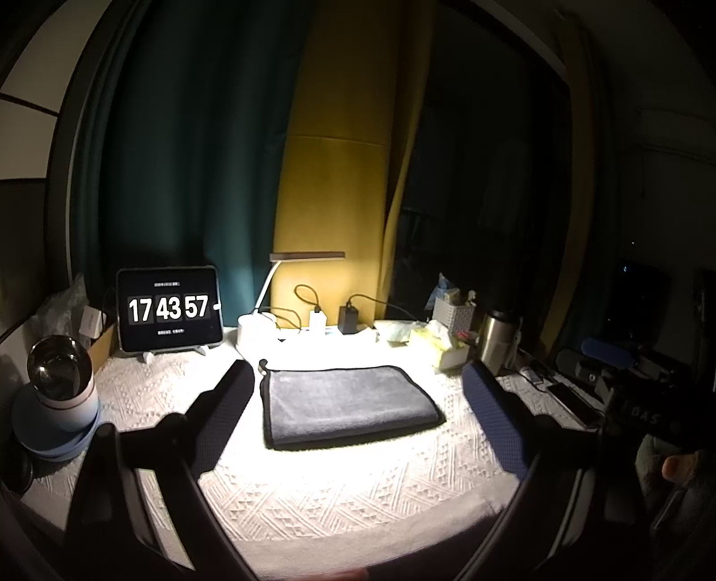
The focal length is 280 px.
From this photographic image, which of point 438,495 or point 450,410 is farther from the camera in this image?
point 450,410

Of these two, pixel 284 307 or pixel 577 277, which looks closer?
pixel 284 307

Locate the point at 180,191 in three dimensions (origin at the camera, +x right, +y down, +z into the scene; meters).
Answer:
(-0.405, -0.221, 0.505)

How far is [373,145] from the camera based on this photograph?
0.565 m

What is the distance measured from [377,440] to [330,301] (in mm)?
391

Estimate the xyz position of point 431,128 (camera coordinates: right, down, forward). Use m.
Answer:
(0.232, -0.498, 0.727)

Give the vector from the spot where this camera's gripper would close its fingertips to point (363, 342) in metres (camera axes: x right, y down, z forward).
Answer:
(0.018, 0.107, 0.574)

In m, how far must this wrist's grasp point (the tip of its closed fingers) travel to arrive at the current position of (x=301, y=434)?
0.301

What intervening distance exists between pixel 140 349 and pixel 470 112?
4.024 ft

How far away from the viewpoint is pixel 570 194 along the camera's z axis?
938mm

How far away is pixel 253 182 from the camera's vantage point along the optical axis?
0.559 metres

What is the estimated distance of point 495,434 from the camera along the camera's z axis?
76 mm

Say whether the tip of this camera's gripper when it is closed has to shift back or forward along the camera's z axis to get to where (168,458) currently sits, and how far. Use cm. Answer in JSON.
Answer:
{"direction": "back", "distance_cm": 8.0}

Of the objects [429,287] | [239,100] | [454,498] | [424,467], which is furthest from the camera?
[429,287]

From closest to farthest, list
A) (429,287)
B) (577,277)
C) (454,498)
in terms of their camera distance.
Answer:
1. (454,498)
2. (429,287)
3. (577,277)

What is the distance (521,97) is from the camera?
89.5 cm

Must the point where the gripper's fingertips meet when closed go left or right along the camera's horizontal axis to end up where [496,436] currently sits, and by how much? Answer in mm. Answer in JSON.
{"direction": "right", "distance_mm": 48}

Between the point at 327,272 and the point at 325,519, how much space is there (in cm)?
53.7

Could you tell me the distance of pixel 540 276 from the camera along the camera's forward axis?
1127 mm

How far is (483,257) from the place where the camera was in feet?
3.145

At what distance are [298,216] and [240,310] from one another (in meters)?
0.271

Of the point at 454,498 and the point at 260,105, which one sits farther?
the point at 260,105

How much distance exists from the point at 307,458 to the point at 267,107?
0.695 meters

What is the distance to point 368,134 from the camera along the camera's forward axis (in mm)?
554

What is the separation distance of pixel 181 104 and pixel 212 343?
55.6cm

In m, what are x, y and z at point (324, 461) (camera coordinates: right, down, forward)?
(-0.046, 0.248, 0.332)

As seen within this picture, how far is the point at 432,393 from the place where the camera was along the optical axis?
0.526m
